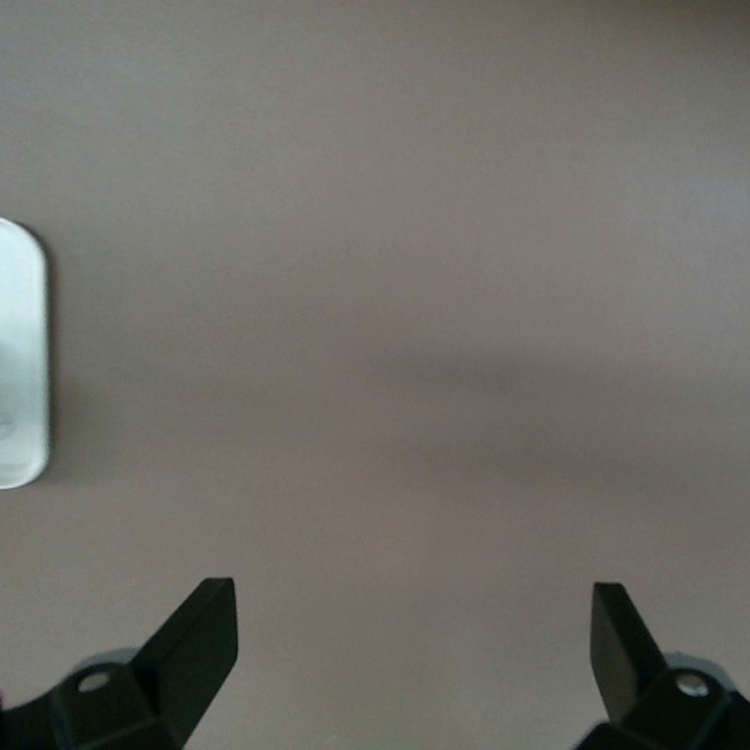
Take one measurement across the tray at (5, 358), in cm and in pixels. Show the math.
Actual size ≈ 21.7 cm
Opposite edges: (3, 219), (3, 488)
Size in pixels = 488 - 219 = 269 px
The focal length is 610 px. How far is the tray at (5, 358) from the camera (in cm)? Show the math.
Depth = focal length × actual size / size in pixels = 610 × 21.7 / 269 = 49.2 cm
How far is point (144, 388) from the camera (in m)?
0.505
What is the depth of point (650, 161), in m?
0.528
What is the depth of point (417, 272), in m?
0.519
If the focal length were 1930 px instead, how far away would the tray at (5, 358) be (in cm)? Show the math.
Depth = focal length × actual size / size in pixels = 1930 × 21.7 / 269 = 155.7 cm
